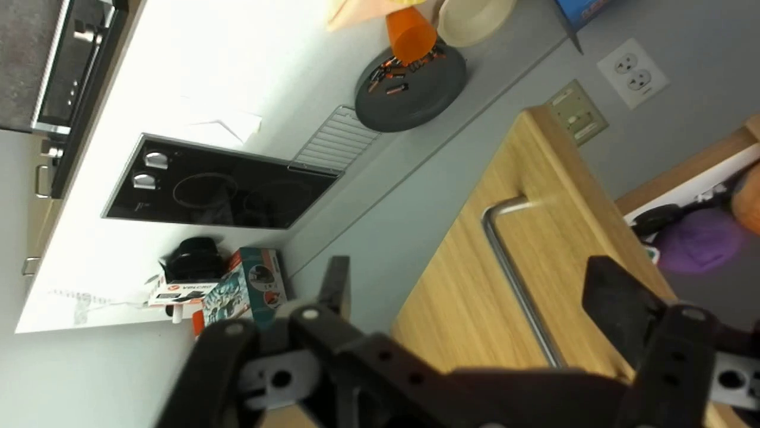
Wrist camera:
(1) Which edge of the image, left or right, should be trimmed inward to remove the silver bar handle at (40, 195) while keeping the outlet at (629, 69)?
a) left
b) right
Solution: a) left
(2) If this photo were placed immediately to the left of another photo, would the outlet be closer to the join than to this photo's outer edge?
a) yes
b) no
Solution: a) yes
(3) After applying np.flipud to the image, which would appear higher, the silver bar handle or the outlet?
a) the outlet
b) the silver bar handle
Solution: b) the silver bar handle
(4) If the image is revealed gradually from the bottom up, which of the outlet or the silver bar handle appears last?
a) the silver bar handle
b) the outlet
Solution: b) the outlet
